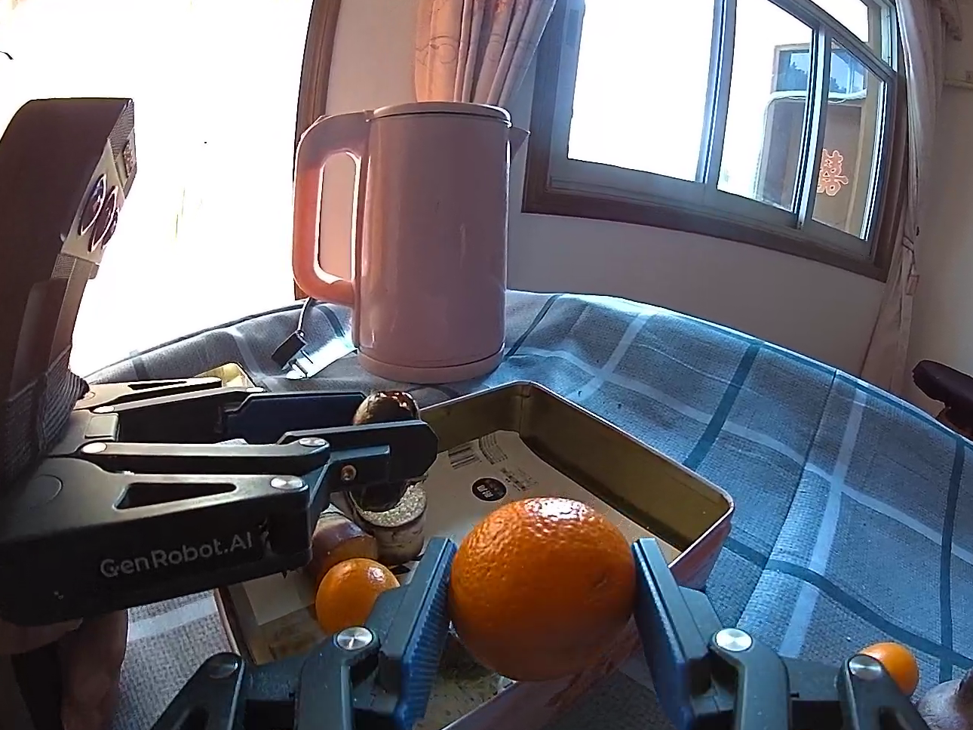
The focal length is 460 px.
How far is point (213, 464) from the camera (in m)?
0.09
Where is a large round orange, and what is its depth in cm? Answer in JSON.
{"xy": [544, 571], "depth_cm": 9.3}
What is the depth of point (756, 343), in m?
0.37
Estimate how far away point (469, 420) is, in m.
0.26
